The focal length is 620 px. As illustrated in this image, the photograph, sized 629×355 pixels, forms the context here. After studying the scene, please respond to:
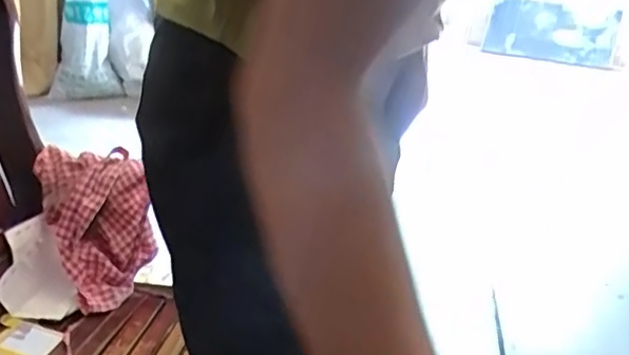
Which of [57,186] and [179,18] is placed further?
[57,186]

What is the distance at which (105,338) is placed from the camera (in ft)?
3.611

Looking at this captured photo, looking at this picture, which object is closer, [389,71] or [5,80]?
[389,71]

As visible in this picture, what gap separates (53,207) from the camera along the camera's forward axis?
3.944 ft

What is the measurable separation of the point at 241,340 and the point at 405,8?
1.025ft

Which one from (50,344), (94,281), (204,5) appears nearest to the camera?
(204,5)

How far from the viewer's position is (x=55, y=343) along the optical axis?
1.081 metres

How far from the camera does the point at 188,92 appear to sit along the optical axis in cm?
52.3

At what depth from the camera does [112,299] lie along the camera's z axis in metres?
1.184

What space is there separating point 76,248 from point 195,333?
70.3 centimetres

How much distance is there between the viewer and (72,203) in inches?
47.62

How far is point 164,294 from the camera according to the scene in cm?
124.7

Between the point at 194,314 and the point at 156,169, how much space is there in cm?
14.2

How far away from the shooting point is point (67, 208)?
3.956 ft

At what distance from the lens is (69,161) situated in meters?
1.236

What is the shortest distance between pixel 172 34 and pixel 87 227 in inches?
30.03

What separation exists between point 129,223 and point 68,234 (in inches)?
4.54

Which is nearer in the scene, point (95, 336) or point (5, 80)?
point (95, 336)

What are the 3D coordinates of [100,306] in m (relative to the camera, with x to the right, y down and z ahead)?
(-0.405, 0.245, 1.169)

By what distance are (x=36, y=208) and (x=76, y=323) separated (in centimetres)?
25.1

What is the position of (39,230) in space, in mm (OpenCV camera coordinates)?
(-531, 103, 1194)

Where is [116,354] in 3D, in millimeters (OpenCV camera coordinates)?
(-333, 298, 1041)

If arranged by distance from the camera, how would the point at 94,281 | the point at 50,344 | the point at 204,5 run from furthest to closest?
1. the point at 94,281
2. the point at 50,344
3. the point at 204,5
